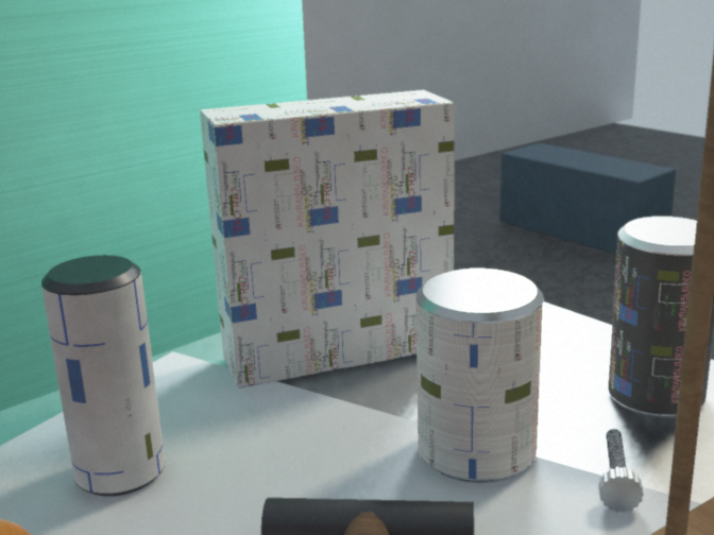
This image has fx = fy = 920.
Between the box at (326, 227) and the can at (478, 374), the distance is 18 centimetres.
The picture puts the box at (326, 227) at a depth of 64 centimetres.
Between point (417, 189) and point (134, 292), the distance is 23 centimetres.
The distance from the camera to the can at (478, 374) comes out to 51 centimetres.
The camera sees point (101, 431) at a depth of 52 centimetres.
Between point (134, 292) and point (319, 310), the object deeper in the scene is point (319, 310).
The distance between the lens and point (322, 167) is 63 centimetres.
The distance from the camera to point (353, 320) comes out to 67 centimetres.
